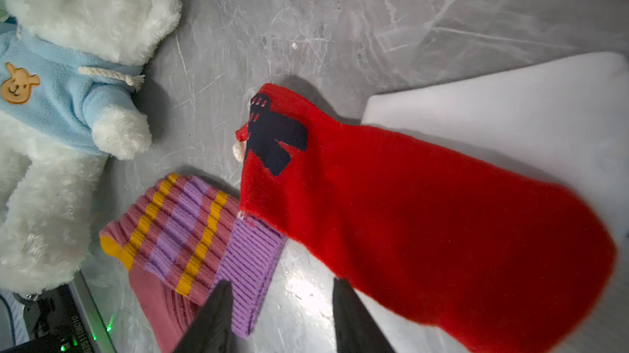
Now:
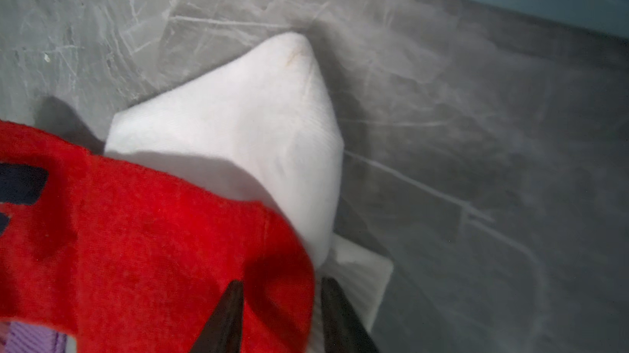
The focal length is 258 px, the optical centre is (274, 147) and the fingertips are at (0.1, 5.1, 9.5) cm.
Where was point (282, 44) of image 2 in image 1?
[600, 61]
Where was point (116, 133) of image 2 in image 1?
[375, 111]
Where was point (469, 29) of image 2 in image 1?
out of view
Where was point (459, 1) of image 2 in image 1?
out of view
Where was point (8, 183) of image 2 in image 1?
[290, 131]
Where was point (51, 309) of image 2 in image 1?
[309, 232]
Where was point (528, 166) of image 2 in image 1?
out of view
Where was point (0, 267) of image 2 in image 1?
[281, 191]
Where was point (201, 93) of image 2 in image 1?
[475, 91]
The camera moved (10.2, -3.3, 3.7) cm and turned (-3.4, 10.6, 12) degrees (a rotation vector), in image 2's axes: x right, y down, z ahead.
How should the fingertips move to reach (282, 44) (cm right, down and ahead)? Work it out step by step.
Same point in image 1: (600, 61)
Lens distortion: small
Without the rotation = (600, 61) rotated by (3.4, -10.6, -12) degrees = (484, 8)
Parallax in x = 484 - 282 = 202 px
Pixels from centre = 484 - 274 = 210 px
Depth = (focal length · move right - pixels from centre · move ahead) / parallax = (258 · 10.2 - 210 · 3.7) / 202 = (2631.6 - 777) / 202 = 1854.6 / 202 = 9.2 cm
Right of the camera ≈ 0.3 cm
Down from the camera ≈ -3.4 cm
From the fingertips = (right, down, depth) - fingertips = (0.3, -3.4, 9.2) - (0.1, 5.1, 9.5) = (0.2, -8.5, -0.3) cm
If I closed now, would that point be between the fingertips? no
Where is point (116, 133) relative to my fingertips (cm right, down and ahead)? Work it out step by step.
Same point in image 1: (375, 111)
Lens distortion: small
Without the rotation = (375, 111) rotated by (3.4, -10.6, -12) degrees = (314, 83)
Parallax in x = 314 - 116 = 198 px
Pixels from centre = 314 - 274 = 40 px
Depth = (focal length · move right - pixels from centre · move ahead) / parallax = (258 · 10.2 - 40 · 3.7) / 198 = (2631.6 - 148) / 198 = 2483.6 / 198 = 12.5 cm
Right of the camera = (x - centre x) · depth / focal length = (116 - 274) · 12.5 / 258 = -7.7 cm
Down from the camera = (y - centre y) · depth / focal length = (133 - 147) · 12.5 / 258 = -0.7 cm
From the fingertips = (right, down, depth) - fingertips = (-7.7, -0.7, 12.5) - (0.1, 5.1, 9.5) = (-7.8, -5.8, 3.0) cm
If I closed now, would that point be between the fingertips? no
